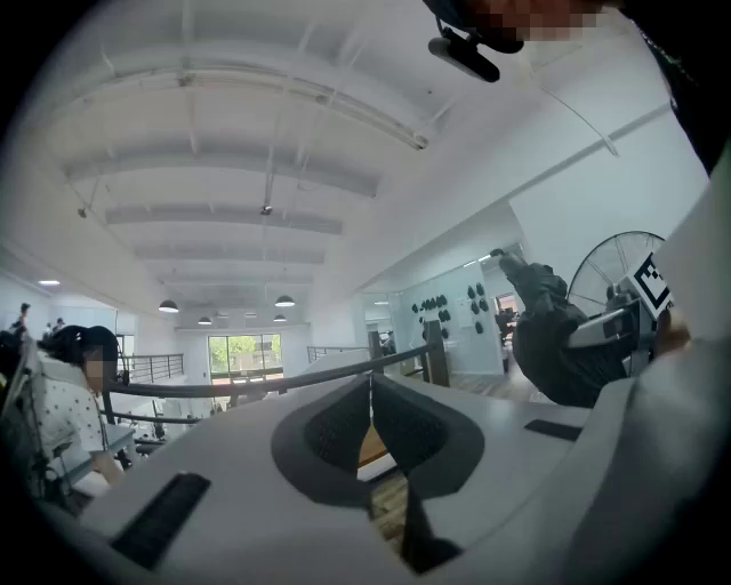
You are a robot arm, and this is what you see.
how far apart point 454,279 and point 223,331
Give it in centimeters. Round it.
775 centimeters.

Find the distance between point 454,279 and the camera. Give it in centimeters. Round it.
351 centimeters.

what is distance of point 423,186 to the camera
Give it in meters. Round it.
1.83 meters.

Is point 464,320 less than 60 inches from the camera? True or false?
False.

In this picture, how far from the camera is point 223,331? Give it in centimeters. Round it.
532 centimeters.

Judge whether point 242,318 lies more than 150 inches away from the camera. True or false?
True.

